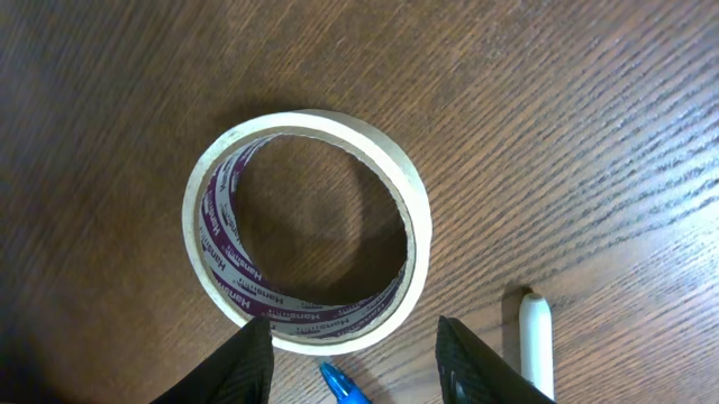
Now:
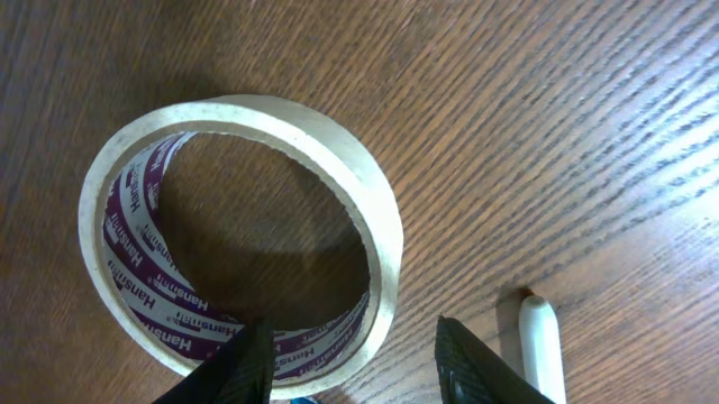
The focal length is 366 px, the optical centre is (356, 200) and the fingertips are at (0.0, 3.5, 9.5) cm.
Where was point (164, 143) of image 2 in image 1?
[258, 140]
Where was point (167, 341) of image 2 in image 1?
[233, 298]
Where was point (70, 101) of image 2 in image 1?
[180, 102]
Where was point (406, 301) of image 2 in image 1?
[428, 288]
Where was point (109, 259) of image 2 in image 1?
[201, 226]
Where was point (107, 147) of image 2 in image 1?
[221, 139]
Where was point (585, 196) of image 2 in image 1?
[581, 215]
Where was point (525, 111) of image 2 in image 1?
[538, 144]
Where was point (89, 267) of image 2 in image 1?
[184, 230]
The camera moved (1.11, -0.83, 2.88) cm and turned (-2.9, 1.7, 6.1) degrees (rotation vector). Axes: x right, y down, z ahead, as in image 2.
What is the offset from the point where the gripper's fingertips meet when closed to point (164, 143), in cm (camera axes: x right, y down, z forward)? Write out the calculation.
Same point in image 1: (258, 140)
Lens distortion: small
With the camera's turn undone = (258, 140) rotated by (2.9, -1.7, -6.1) degrees = (238, 132)
Parallax in x = 238 - 164 = 74 px
Pixels from centre = 238 - 356 = -118 px
Depth = (focal length * move right - pixels from centre * move ahead) / parallax = (366 * 1.11 - (-118) * 2.88) / 74 = (406.26 - (-339.84)) / 74 = 746.1 / 74 = 10.1 cm
Right of the camera = (x - centre x) * depth / focal length = (164 - 356) * 10.1 / 366 = -5.3 cm
Down from the camera = (y - centre y) * depth / focal length = (143 - 200) * 10.1 / 366 = -1.6 cm
Offset = (right, down, depth) - fingertips = (-5.3, -1.6, 10.1) - (0.0, 3.5, 9.5) = (-5.3, -5.1, 0.6) cm
Is that point where the fingertips would close? no
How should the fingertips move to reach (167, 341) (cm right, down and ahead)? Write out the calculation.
Same point in image 1: (233, 298)
Lens distortion: small
With the camera's turn undone = (233, 298) rotated by (2.9, -1.7, -6.1) degrees = (233, 292)
Parallax in x = 233 - 167 = 66 px
Pixels from centre = 233 - 356 = -123 px
Depth = (focal length * move right - pixels from centre * move ahead) / parallax = (366 * 1.11 - (-123) * 2.88) / 66 = (406.26 - (-354.24)) / 66 = 760.5 / 66 = 11.5 cm
Right of the camera = (x - centre x) * depth / focal length = (167 - 356) * 11.5 / 366 = -5.9 cm
Down from the camera = (y - centre y) * depth / focal length = (341 - 200) * 11.5 / 366 = 4.4 cm
Offset = (right, down, depth) - fingertips = (-5.9, 4.4, 11.5) - (0.0, 3.5, 9.5) = (-5.9, 0.9, 2.0) cm
Is that point where the fingertips would close? no
